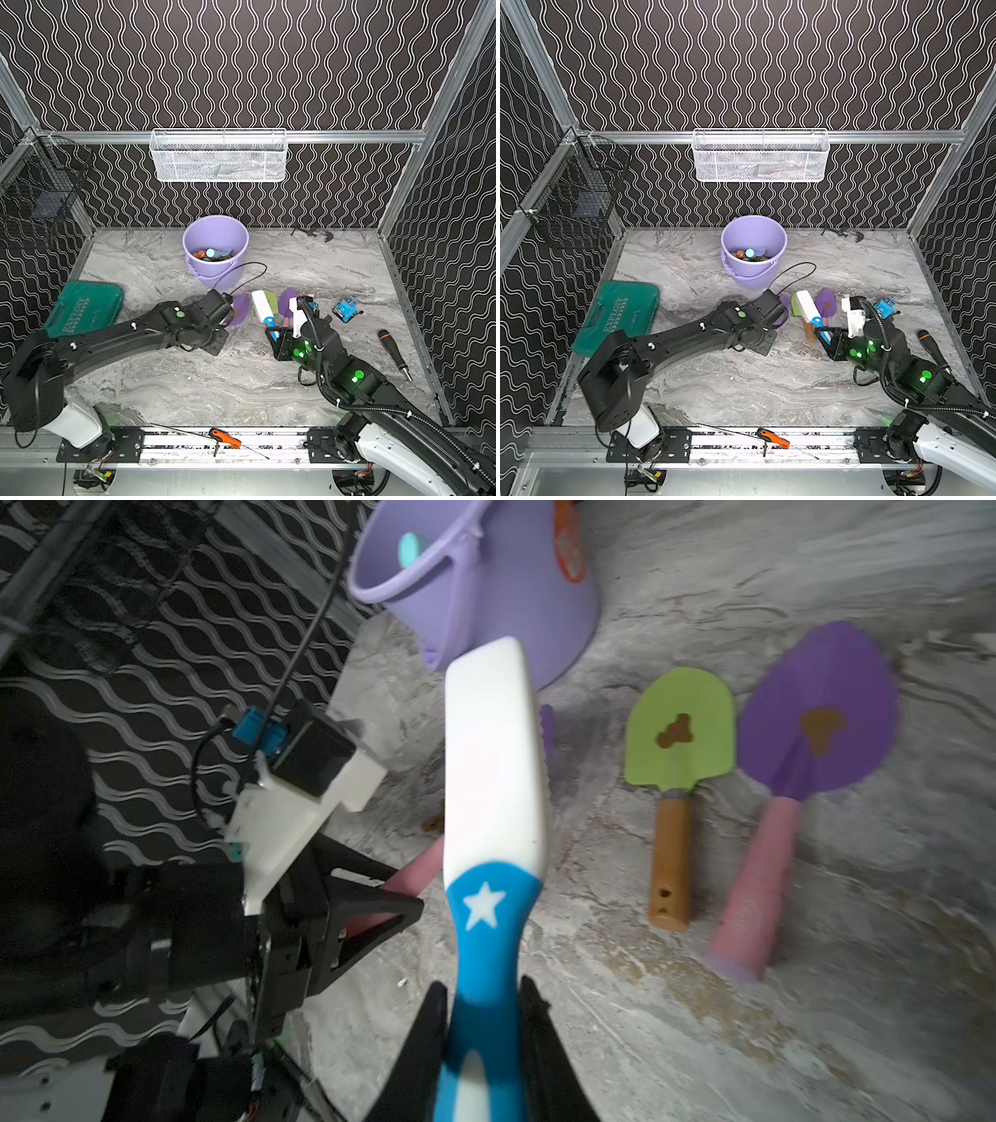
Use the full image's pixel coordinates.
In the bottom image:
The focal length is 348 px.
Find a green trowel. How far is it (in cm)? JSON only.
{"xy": [681, 726], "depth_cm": 27.1}
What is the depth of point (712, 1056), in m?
0.197
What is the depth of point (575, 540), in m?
0.305
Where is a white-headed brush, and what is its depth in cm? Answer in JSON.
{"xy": [493, 742], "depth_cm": 11.7}
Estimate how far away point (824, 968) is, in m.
0.184
